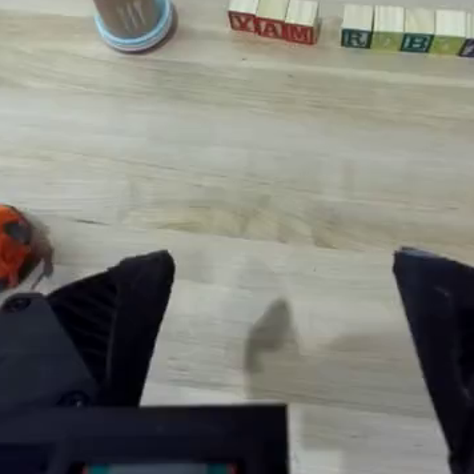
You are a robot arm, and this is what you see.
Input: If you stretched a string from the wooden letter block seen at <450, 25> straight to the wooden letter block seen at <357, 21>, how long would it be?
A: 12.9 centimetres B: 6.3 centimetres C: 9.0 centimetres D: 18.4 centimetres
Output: C: 9.0 centimetres
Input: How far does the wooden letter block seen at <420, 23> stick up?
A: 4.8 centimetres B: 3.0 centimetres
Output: B: 3.0 centimetres
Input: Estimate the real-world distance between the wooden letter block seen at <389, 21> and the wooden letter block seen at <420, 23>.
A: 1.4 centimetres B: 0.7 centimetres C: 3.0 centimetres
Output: C: 3.0 centimetres
